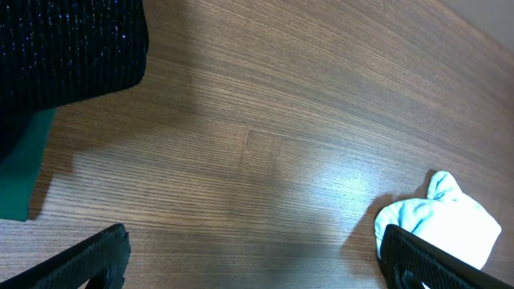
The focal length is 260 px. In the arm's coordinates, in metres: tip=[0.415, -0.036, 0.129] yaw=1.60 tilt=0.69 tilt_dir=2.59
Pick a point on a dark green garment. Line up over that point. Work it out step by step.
Dark green garment: at (20, 164)
Going straight down, the gripper lands at: (187, 199)
Gap right in the picture: about -0.109 m
Gap up in the picture: about 0.026 m
Picture right, in the arm's axes = (cos(yaw), sin(yaw)) = (cos(1.60), sin(1.60)) = (-0.029, 1.000)
Picture up, in the arm's axes = (-sin(yaw), cos(yaw)) = (-1.000, -0.029)
Move = gap right * picture right + gap up * picture up = -0.109 * (-0.029, 1.000) + 0.026 * (-1.000, -0.029) = (-0.023, -0.110) m
Goal = tip + move = (0.415, -0.036) + (-0.023, -0.110) = (0.392, -0.146) m
Length of the move = sqrt((-0.023)^2 + (-0.110)^2) = 0.112 m
Lined up before moving (within 0.02 m)? 0.112 >= 0.02, so no
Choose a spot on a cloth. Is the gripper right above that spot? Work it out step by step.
Cloth: at (445, 217)
Going straight down, the gripper lands at: (187, 199)
Gap right in the picture: about 0.319 m
Gap up in the picture: about -0.033 m
Picture right, in the arm's axes = (cos(yaw), sin(yaw)) = (cos(1.60), sin(1.60)) = (-0.029, 1.000)
Picture up, in the arm's axes = (-sin(yaw), cos(yaw)) = (-1.000, -0.029)
Move = gap right * picture right + gap up * picture up = 0.319 * (-0.029, 1.000) + (-0.033) * (-1.000, -0.029) = (0.024, 0.320) m
Goal = tip + move = (0.415, -0.036) + (0.024, 0.320) = (0.439, 0.284) m
Length of the move = sqrt(0.024^2 + 0.320^2) = 0.321 m
Lined up (within 0.02 m)? 0.321 >= 0.02, so no
